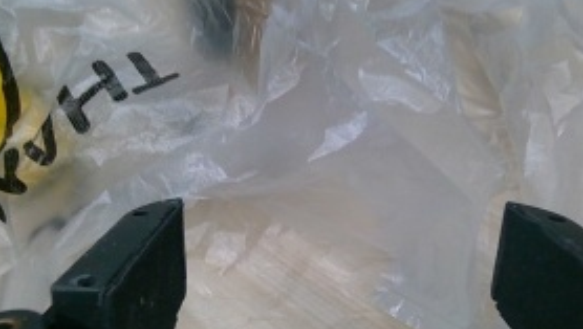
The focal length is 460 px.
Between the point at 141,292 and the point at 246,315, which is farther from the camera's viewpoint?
the point at 246,315

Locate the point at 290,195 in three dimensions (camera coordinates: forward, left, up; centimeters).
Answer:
(21.1, 0.0, -1.5)

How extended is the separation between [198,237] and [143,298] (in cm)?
13.4

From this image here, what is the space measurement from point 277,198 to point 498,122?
12.1cm

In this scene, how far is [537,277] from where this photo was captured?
8.2 centimetres

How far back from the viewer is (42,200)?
0.174 metres

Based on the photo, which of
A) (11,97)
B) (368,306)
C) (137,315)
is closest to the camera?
(137,315)

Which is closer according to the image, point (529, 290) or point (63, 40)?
point (529, 290)

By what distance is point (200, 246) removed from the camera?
20.4cm

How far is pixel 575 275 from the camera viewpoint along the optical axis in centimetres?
7.3

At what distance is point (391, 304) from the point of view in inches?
7.01

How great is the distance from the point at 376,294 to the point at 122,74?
0.440 feet

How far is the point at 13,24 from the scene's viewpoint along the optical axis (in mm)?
202

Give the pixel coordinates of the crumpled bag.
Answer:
(324, 151)

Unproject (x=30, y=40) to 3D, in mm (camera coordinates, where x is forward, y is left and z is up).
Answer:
(202, 114, 54)

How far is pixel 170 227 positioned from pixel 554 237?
71 millimetres

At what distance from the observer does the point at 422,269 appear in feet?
0.613

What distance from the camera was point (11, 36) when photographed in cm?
20.1
